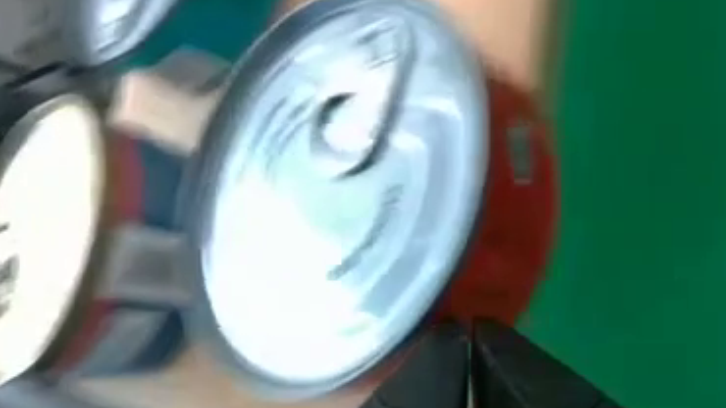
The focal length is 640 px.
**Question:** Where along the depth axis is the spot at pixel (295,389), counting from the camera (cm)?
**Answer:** 12 centimetres

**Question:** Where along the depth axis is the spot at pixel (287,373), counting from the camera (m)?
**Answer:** 0.12 metres

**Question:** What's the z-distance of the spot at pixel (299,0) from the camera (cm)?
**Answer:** 20 centimetres

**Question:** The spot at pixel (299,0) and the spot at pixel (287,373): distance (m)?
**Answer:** 0.13 metres

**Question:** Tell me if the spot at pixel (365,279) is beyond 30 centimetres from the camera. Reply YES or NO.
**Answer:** NO

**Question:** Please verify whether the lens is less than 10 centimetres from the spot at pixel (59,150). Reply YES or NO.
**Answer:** NO

